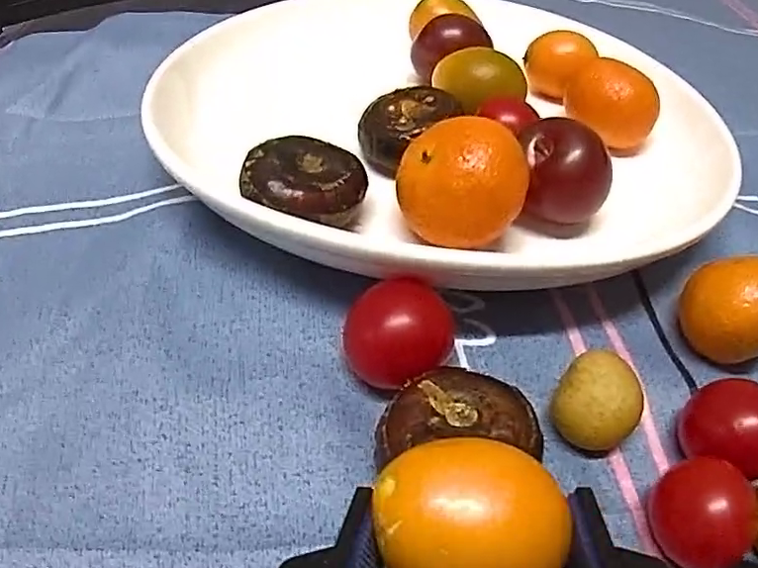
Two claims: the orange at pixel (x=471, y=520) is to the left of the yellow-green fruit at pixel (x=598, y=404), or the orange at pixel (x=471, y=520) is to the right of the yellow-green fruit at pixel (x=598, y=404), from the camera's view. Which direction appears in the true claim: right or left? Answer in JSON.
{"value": "left"}

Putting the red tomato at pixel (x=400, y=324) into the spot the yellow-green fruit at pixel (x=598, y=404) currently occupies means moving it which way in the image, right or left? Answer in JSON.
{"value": "right"}

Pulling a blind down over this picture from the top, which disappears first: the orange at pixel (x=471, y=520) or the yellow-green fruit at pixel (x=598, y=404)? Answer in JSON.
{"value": "the yellow-green fruit"}

